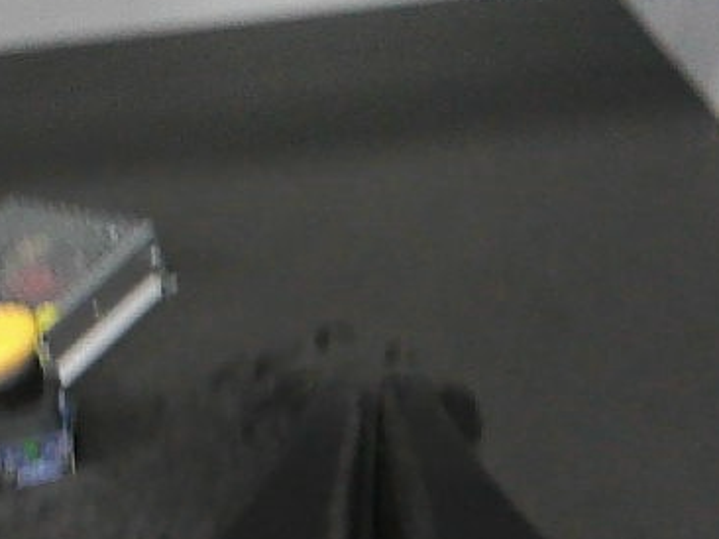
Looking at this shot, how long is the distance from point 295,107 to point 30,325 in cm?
37.0

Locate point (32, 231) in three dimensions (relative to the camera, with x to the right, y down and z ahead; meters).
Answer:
(-0.187, -0.022, 0.561)

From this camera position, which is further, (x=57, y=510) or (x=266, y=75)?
(x=266, y=75)

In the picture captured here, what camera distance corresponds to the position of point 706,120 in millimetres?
650

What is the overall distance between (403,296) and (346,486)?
1.441 feet

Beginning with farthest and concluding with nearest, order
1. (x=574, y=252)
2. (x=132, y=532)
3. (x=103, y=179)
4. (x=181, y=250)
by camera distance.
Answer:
(x=103, y=179), (x=181, y=250), (x=574, y=252), (x=132, y=532)

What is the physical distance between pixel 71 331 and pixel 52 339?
15 mm

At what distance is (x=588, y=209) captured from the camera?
578 millimetres

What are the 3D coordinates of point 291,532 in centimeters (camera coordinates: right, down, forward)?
(-0.6, 2.2, 8.4)

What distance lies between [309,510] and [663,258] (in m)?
0.474

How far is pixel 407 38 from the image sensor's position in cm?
84.3

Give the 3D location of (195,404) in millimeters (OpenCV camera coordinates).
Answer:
(-80, 65, 481)

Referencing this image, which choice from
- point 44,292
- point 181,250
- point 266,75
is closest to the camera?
point 44,292

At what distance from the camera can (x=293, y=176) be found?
2.155 feet

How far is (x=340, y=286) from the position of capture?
0.545 meters

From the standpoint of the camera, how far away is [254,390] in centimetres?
48.3

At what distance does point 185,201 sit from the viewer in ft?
2.116

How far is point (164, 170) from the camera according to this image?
68.9 centimetres

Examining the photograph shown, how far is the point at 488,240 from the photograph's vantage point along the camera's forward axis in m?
0.565

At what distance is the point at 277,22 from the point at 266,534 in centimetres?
87.3

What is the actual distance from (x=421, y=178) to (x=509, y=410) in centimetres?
22.3

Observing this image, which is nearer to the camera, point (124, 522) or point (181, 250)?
point (124, 522)
